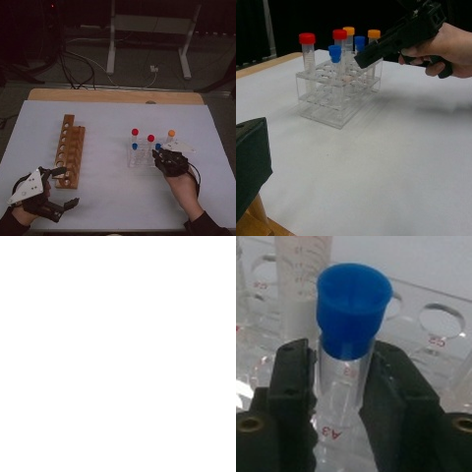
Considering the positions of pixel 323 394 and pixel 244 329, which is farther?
pixel 244 329

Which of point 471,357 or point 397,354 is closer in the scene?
point 397,354

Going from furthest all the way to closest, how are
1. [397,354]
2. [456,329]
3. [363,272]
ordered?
[456,329], [397,354], [363,272]

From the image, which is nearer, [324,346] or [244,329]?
[324,346]

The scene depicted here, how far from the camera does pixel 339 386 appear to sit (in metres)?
0.08

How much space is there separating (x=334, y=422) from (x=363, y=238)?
0.22 metres

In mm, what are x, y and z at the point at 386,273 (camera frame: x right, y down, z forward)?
(22, -58, 258)

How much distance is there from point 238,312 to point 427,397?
0.276ft

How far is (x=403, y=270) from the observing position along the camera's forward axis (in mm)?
262

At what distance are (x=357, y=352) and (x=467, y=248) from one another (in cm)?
24.4

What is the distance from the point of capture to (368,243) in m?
0.28

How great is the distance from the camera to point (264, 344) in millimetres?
123

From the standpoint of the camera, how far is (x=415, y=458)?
7.9 centimetres

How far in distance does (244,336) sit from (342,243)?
17.3cm

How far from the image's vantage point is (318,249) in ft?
0.31

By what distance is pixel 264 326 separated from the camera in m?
0.13

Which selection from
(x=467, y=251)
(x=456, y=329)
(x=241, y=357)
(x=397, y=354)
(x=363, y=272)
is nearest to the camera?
(x=363, y=272)

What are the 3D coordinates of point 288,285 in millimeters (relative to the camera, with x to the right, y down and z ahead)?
(-20, -21, 105)

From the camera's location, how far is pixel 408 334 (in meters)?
0.13

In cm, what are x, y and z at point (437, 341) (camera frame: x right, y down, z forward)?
(3.0, -0.5, 13.4)

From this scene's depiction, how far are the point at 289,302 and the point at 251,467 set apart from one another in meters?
0.05

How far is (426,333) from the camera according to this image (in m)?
0.14
